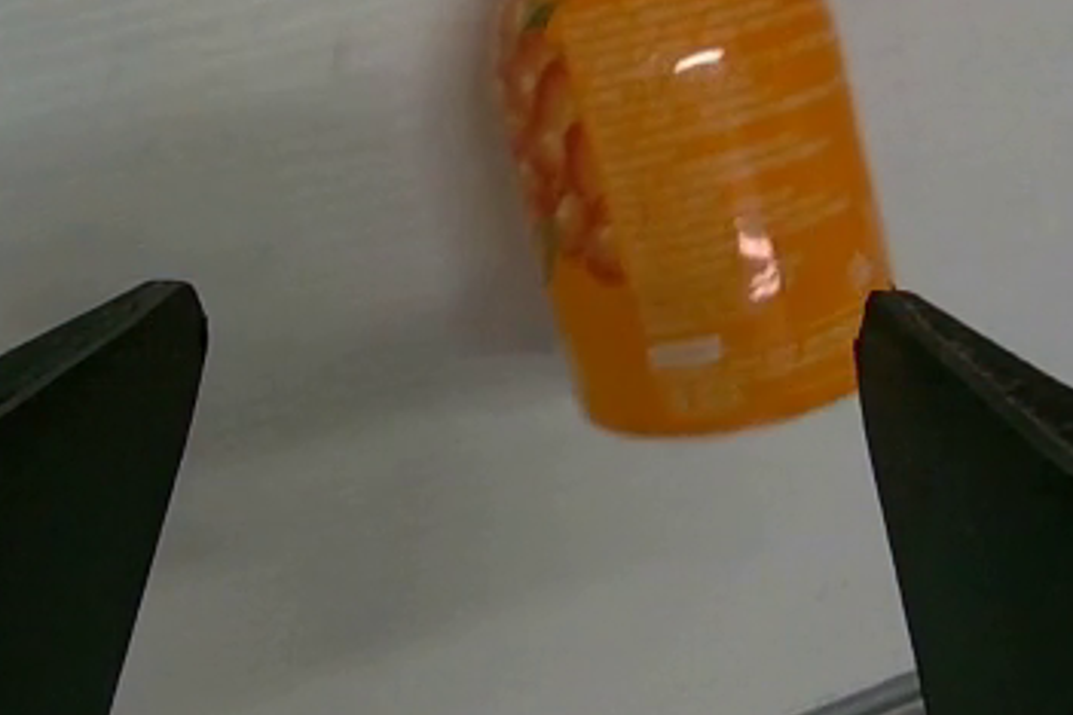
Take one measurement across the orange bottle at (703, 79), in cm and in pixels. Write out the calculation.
True size ≈ 5.7 cm
Opposite edges: (510, 126), (837, 48)
Size in the image = √((837 − 510)² + (126 − 48)²) = 336 px
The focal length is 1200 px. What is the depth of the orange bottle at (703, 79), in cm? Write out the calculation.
Depth = focal length × true size ÷ size in the image = 1200 × 5.7 ÷ 336 = 20.4 cm
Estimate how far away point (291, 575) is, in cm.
26.0
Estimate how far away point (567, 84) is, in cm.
19.7
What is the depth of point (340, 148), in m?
0.237
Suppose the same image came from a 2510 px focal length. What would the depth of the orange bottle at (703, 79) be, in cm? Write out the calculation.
Depth = focal length × true size ÷ size in the image = 2510 × 5.7 ÷ 336 = 42.6 cm
